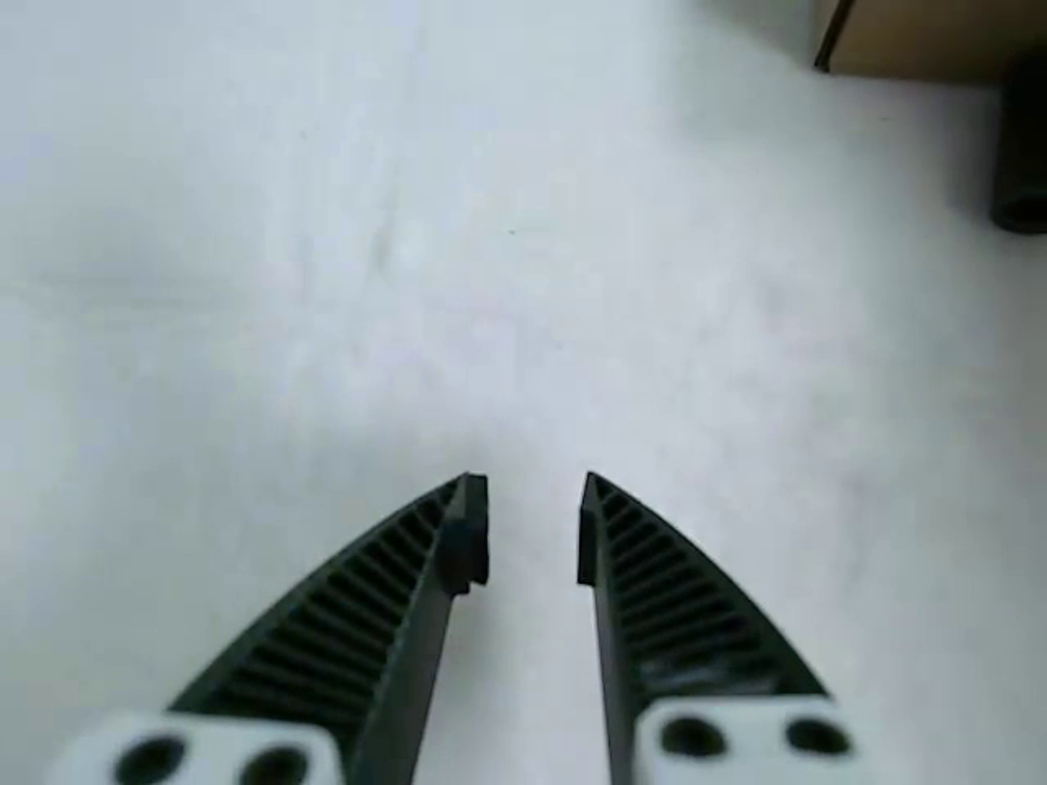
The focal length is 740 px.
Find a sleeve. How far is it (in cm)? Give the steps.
Pixel: (1021, 156)
Endpoints: (1018, 56), (1018, 233)
Apparent size = 233 − 56 = 177 px
Physical size ≈ 3.9 cm
Distance from the camera = focal length × physical size ÷ apparent size = 740 × 3.9 ÷ 177 = 16.3 cm
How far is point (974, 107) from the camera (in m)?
0.176
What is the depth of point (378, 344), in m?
0.172
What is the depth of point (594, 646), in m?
0.149
